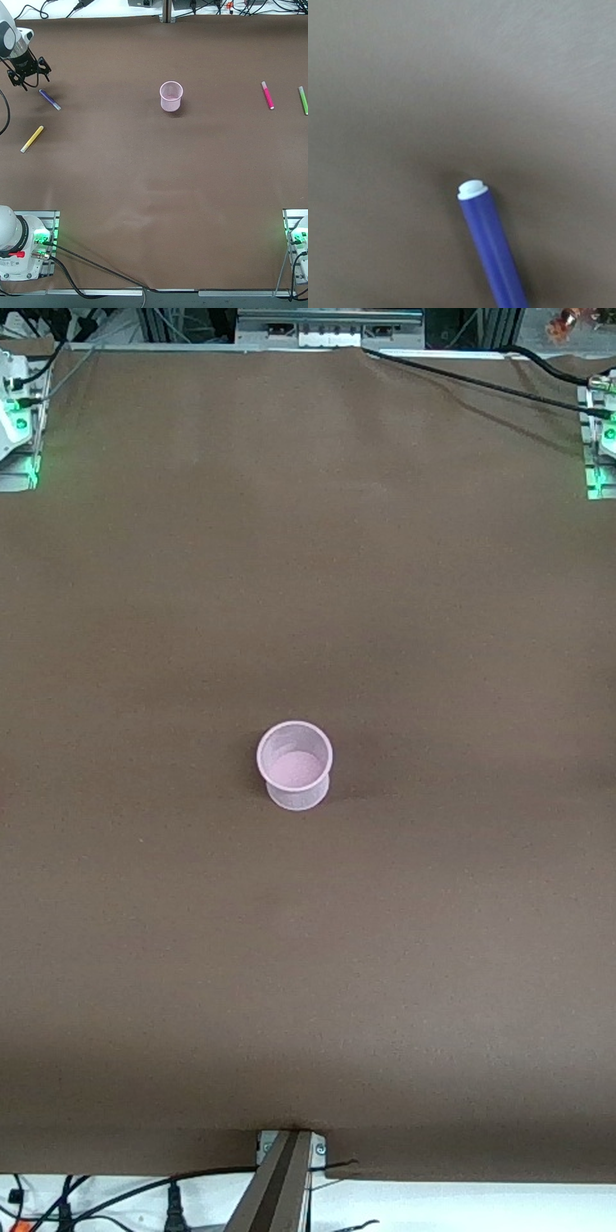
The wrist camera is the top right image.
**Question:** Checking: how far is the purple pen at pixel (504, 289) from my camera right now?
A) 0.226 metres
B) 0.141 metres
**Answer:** A) 0.226 metres

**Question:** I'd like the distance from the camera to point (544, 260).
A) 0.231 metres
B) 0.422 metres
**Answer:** A) 0.231 metres

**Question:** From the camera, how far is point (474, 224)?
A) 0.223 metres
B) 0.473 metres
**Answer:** A) 0.223 metres

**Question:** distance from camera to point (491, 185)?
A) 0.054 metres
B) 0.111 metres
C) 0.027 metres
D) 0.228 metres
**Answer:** D) 0.228 metres

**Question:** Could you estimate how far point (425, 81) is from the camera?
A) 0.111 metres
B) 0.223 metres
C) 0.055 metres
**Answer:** B) 0.223 metres

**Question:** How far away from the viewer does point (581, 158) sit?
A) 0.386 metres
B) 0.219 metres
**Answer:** B) 0.219 metres

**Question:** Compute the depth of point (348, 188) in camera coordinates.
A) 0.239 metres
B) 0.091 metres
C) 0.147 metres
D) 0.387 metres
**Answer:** A) 0.239 metres

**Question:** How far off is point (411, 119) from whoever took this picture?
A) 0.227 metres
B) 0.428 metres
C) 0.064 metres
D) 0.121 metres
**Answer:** A) 0.227 metres

